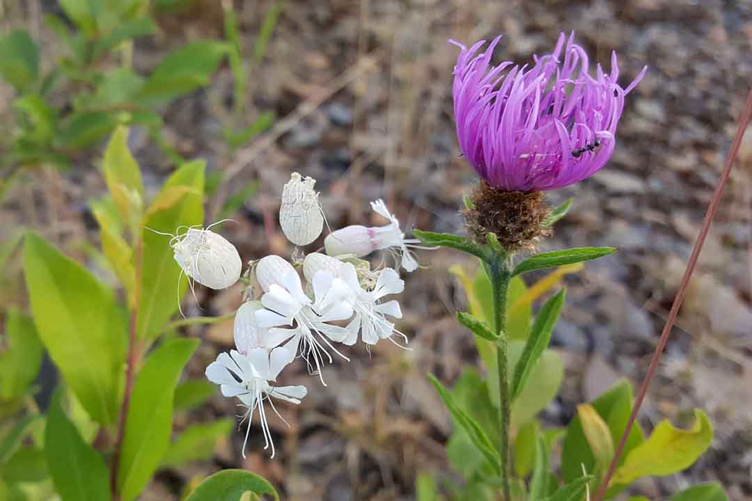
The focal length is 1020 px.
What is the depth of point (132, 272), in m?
0.243
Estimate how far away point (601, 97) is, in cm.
19.8
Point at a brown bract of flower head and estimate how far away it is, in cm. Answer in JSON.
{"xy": [506, 216], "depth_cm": 20.6}
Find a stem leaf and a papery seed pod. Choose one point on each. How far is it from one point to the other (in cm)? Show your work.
Stem leaf: at (537, 342), depth ≈ 21.5 cm
Papery seed pod: at (301, 211), depth ≈ 21.2 cm
Difference in the image plane ≈ 5.7 cm
Depth difference = 21.5 - 21.2 = 0.3 cm
Total distance = sqrt(difference in the image plane^2 + depth difference^2) = sqrt(5.7^2 + 0.3^2) = 5.7 cm
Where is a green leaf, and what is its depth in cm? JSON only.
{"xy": [77, 327], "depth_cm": 24.4}
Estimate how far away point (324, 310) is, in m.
0.197
